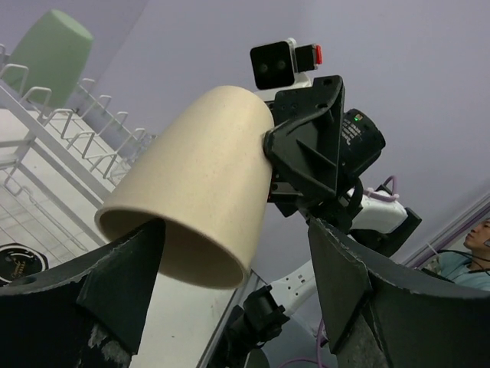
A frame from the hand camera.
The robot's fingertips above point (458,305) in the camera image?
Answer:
Yes.
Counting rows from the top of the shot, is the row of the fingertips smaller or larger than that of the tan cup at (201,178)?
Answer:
The row number is larger for the fingertips.
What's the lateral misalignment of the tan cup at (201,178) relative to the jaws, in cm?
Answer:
Approximately 1.2 cm left.
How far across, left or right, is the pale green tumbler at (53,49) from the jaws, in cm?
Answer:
Looks like 22.6 cm left.
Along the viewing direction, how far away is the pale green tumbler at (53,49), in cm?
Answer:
Roughly 35.6 cm.
